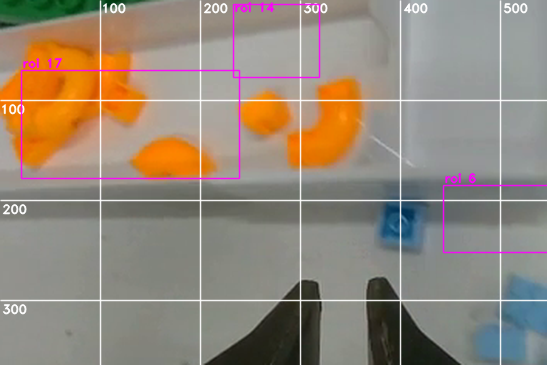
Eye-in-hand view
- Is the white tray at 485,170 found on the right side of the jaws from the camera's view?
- yes
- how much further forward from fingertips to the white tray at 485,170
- 4.9 centimeters more.
